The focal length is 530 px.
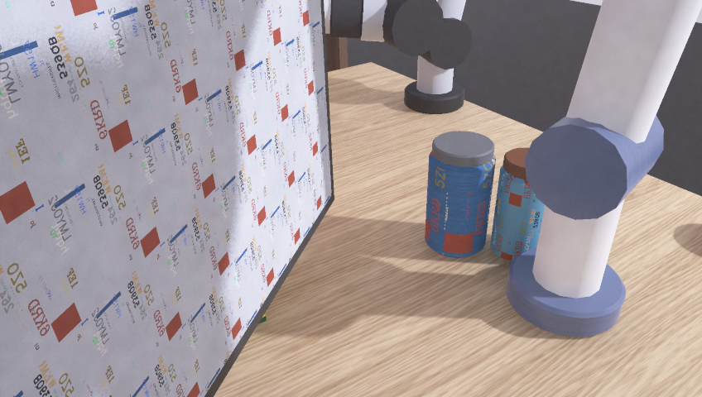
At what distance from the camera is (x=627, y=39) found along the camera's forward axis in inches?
16.52

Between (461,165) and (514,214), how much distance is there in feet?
0.30

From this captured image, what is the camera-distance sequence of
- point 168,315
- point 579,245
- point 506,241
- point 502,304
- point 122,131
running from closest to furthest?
point 122,131
point 168,315
point 579,245
point 502,304
point 506,241

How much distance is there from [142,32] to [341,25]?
0.69 m

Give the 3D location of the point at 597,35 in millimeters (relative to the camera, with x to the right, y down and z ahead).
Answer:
(207, -137, 444)

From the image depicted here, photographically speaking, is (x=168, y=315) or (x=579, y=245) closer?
(x=168, y=315)

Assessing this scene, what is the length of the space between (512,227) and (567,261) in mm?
107

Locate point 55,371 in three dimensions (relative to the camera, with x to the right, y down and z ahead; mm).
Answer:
(-115, 68, 207)

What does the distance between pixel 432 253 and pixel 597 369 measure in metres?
0.24

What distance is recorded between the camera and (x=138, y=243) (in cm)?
24.6

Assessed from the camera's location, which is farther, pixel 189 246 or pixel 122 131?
pixel 189 246

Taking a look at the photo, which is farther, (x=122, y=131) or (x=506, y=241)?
(x=506, y=241)

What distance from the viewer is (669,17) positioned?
401 millimetres

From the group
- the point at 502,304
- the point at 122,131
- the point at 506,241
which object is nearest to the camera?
the point at 122,131

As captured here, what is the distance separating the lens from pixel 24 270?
187mm

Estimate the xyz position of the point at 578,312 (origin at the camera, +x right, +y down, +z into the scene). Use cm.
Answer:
(23.3, 11.7, 54.3)

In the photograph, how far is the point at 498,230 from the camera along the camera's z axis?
65.9cm

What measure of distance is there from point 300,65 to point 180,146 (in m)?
0.17

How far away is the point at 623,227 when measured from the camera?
730mm

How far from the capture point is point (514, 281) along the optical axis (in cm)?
58.9

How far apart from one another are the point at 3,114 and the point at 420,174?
741 millimetres

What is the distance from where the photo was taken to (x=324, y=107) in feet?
1.56

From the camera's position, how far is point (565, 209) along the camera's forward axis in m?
0.50
